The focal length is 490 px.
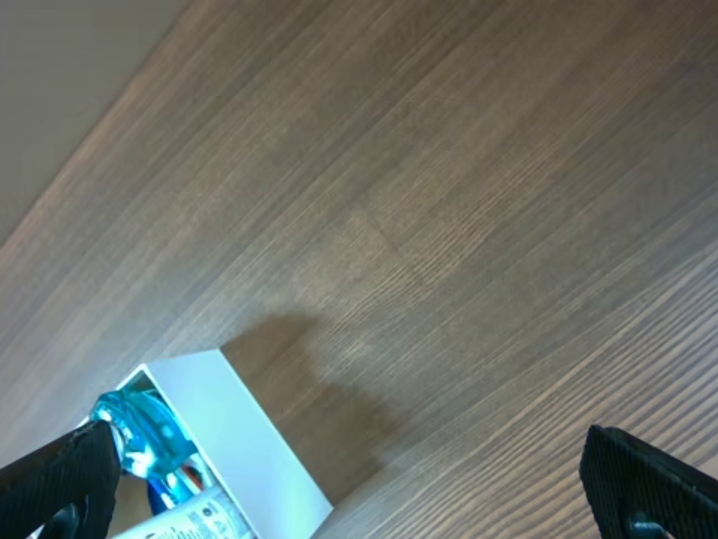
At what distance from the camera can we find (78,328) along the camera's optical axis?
1.742ft

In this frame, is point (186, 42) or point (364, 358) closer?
point (364, 358)

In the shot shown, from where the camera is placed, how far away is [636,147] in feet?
1.221

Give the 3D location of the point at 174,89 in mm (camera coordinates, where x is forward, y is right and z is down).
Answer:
(507, -193, -189)

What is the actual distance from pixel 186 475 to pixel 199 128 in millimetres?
329

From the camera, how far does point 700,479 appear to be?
0.232ft

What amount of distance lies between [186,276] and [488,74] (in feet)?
1.125

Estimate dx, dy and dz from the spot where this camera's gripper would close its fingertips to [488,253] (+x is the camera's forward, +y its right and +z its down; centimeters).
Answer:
(30.8, 10.7, -4.8)

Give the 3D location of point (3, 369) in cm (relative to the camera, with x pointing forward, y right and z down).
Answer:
(56.2, -41.3, 11.6)

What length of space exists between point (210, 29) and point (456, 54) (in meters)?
0.258

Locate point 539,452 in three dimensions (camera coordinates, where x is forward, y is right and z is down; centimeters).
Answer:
(38.4, 14.4, 14.6)

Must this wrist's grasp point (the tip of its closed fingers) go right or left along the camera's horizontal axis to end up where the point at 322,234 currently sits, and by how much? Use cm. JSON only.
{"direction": "left", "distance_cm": 3.4}

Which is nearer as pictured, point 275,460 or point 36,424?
point 275,460

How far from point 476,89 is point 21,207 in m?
0.513

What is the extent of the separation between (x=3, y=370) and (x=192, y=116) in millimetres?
371

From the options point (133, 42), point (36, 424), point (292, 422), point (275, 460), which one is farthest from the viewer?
point (36, 424)

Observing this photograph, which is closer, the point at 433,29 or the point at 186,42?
the point at 433,29

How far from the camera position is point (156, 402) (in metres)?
0.373

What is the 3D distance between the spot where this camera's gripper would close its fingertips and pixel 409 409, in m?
0.336

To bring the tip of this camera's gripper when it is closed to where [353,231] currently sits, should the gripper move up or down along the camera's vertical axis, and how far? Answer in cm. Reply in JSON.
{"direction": "up", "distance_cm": 6.9}

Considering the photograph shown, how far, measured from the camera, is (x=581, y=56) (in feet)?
1.270

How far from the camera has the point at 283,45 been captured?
0.470 metres

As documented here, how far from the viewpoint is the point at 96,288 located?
526 mm

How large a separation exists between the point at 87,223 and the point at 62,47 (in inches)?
7.08

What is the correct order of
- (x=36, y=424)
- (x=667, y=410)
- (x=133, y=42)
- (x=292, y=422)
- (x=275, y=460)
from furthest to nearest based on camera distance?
(x=36, y=424) → (x=133, y=42) → (x=292, y=422) → (x=275, y=460) → (x=667, y=410)

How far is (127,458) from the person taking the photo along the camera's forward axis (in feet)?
1.113

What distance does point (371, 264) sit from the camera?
43.3 centimetres
